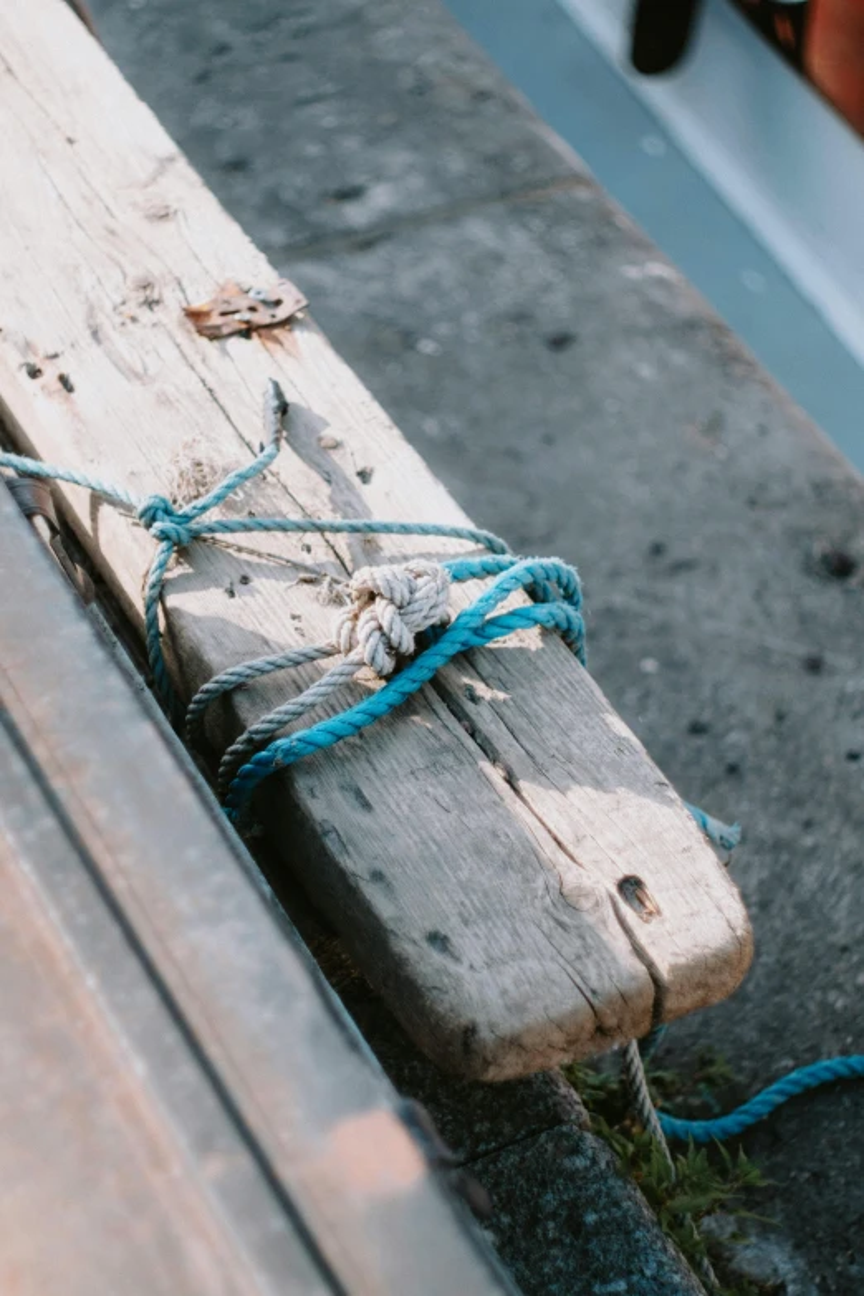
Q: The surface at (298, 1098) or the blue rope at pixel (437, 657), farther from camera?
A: The blue rope at pixel (437, 657).
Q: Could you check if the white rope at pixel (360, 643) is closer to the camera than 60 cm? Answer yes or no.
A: No.
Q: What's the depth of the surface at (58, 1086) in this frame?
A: 87 cm.
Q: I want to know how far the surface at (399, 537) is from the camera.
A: 118 cm.
